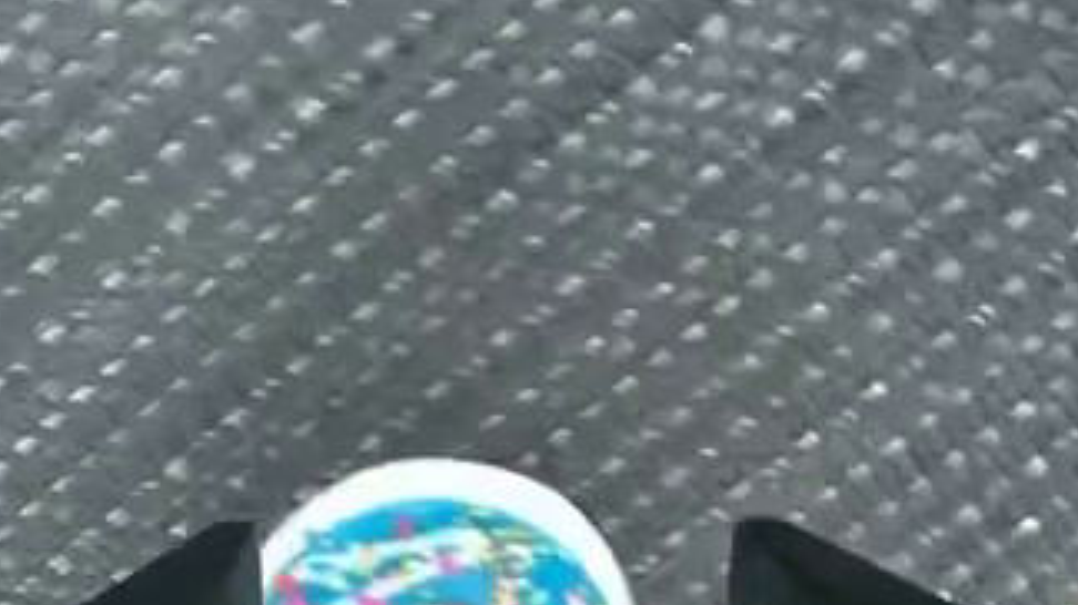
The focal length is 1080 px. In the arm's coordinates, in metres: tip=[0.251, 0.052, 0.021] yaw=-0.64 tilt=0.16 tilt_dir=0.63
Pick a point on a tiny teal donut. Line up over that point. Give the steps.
Tiny teal donut: at (434, 556)
Going straight down, the gripper lands at: (491, 533)
Error right in the picture: about -0.007 m
Error up in the picture: about -0.003 m
Picture right, in the arm's axes = (cos(yaw), sin(yaw)) = (cos(-0.64), sin(-0.64)) = (0.802, -0.597)
Picture up, in the arm's axes = (-sin(yaw), cos(yaw)) = (0.597, 0.802)
Move = error right * picture right + error up * picture up = -0.007 * (0.802, -0.597) + (-0.003) * (0.597, 0.802) = (-0.007, 0.002) m
Goal = tip + move = (0.251, 0.052) + (-0.007, 0.002) = (0.244, 0.054) m
Length of the move = sqrt((-0.007)^2 + 0.002^2) = 0.007 m
Lined up already (within 0.02 m)? 0.007 < 0.02, so yes
